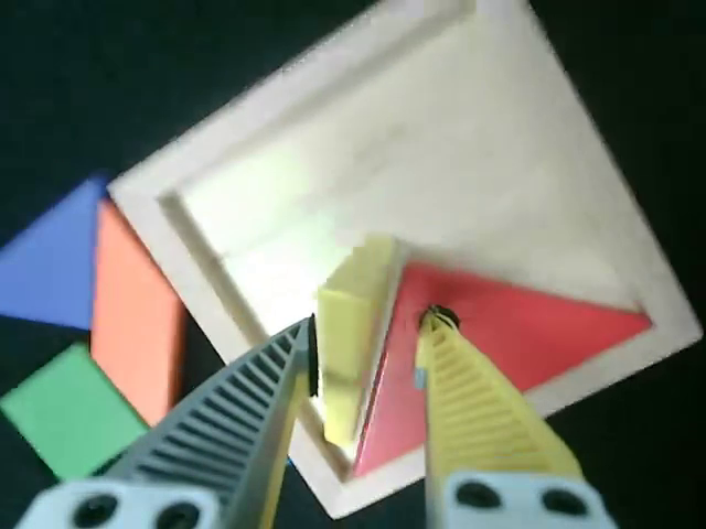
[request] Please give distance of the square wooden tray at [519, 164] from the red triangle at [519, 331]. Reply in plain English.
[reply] They're about 1.8 in apart.
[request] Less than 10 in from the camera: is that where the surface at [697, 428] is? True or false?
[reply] True
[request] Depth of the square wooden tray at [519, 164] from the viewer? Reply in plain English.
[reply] About 5.2 in from the camera.
